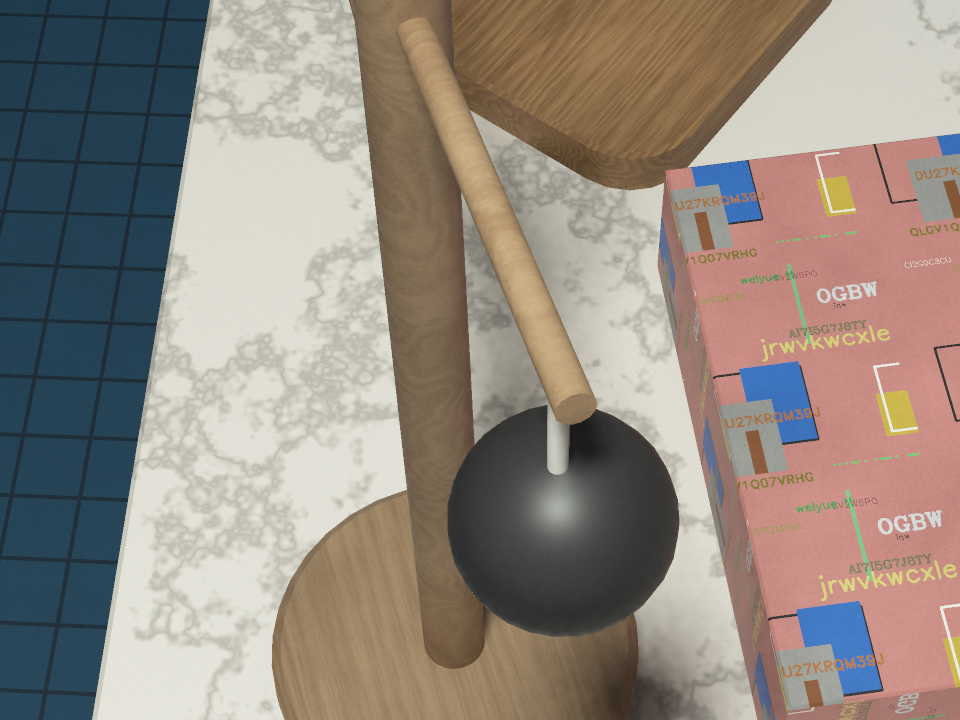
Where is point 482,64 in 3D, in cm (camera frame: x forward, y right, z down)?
(75.0, 0.1, -10.4)

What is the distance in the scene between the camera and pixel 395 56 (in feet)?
1.26

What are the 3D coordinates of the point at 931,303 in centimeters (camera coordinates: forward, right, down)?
(63.3, 13.4, -1.7)

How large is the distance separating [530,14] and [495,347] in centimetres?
13.9

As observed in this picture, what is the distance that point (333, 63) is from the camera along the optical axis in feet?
2.48

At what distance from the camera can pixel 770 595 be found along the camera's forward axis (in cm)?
58.4

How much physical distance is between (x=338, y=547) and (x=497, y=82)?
19.3 centimetres

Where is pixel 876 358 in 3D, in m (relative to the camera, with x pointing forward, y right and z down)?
(0.623, 0.116, 0.000)

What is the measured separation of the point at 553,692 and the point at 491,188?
0.30 meters

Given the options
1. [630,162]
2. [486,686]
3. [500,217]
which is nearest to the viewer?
[500,217]

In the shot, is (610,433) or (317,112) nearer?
(610,433)

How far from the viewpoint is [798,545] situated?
1.943ft

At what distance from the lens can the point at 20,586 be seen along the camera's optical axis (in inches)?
53.42

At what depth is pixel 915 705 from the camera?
1.893ft

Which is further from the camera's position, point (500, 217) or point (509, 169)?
point (509, 169)

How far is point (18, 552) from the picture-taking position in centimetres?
137.0

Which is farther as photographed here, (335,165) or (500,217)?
(335,165)

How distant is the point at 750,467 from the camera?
1.986 feet

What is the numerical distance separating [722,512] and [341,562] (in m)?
0.12

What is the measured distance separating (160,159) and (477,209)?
3.989 ft

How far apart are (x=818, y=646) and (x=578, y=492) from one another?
9.76 inches

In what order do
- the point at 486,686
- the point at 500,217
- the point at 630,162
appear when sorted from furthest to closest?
1. the point at 630,162
2. the point at 486,686
3. the point at 500,217

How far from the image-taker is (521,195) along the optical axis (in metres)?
0.72
